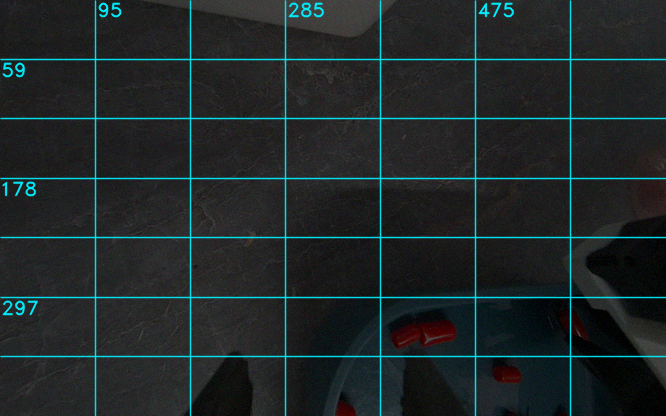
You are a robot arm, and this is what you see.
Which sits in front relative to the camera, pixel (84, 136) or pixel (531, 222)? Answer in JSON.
{"answer": "pixel (84, 136)"}
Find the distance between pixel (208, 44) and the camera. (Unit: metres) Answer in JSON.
{"answer_m": 0.187}
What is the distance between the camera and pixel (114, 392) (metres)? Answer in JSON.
{"answer_m": 0.168}
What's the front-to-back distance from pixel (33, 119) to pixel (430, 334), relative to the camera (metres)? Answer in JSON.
{"answer_m": 0.057}
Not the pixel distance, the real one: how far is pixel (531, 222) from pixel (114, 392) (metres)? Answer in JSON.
{"answer_m": 0.288}
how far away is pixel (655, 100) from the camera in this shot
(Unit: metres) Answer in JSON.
{"answer_m": 0.332}
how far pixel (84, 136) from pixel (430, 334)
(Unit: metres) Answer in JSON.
{"answer_m": 0.219}
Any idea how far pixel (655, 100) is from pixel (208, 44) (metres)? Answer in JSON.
{"answer_m": 0.407}
